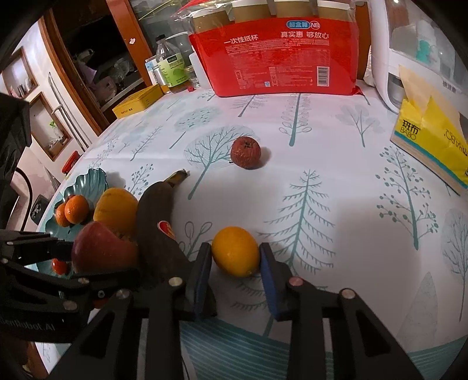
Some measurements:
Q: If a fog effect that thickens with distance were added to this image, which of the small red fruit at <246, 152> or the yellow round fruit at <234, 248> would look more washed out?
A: the small red fruit
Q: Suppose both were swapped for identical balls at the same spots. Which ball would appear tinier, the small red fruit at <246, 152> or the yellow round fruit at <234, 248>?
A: the small red fruit
